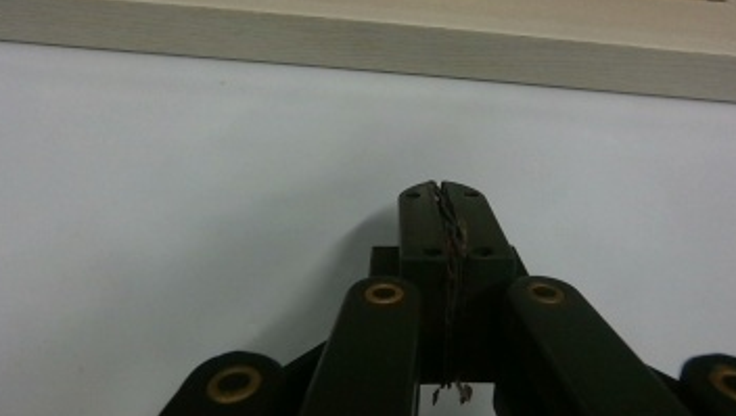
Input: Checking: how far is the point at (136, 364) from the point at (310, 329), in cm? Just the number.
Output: 3.9
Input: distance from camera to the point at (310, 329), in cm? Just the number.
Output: 10.9
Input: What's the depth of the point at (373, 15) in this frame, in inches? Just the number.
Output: 5.3
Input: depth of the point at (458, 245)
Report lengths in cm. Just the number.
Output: 7.9
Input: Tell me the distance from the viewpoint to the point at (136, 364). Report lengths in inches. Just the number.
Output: 4.1
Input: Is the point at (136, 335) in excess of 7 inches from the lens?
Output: no
